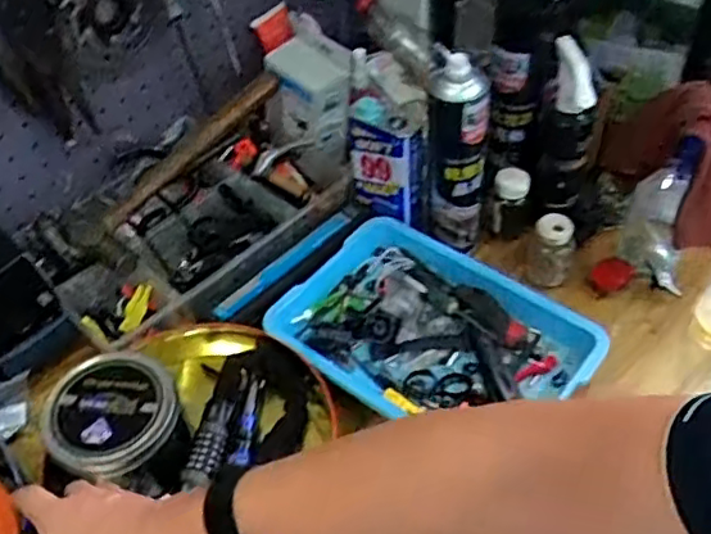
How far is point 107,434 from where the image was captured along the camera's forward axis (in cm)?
66.6

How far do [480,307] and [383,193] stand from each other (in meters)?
0.197

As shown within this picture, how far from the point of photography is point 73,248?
2.725 ft

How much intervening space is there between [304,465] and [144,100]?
63.1cm

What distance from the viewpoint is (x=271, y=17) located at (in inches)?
37.63

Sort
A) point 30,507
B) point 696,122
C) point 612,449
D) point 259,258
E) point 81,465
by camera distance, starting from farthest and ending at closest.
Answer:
1. point 259,258
2. point 696,122
3. point 81,465
4. point 30,507
5. point 612,449

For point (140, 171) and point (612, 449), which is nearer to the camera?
point (612, 449)

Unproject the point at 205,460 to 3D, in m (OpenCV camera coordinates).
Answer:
(-0.148, 0.191, 0.718)

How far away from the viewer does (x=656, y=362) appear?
84.6 centimetres

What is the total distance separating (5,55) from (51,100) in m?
0.072

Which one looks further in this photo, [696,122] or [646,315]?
[646,315]

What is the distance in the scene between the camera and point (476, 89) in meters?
0.776

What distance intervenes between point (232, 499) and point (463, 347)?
0.426 meters

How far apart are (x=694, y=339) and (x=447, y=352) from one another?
0.299 metres

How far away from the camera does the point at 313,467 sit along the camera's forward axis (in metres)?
0.408

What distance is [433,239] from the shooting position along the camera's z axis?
0.885m

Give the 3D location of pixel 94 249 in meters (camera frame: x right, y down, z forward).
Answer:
(-0.295, -0.020, 0.821)

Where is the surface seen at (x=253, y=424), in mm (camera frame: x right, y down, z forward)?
(-103, 159, 735)

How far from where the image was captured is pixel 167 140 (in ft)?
3.146

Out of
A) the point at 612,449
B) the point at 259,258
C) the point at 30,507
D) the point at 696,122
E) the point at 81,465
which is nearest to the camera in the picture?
the point at 612,449

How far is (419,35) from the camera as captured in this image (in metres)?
1.052

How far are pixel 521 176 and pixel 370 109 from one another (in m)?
0.211

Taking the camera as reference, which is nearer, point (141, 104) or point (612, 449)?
point (612, 449)
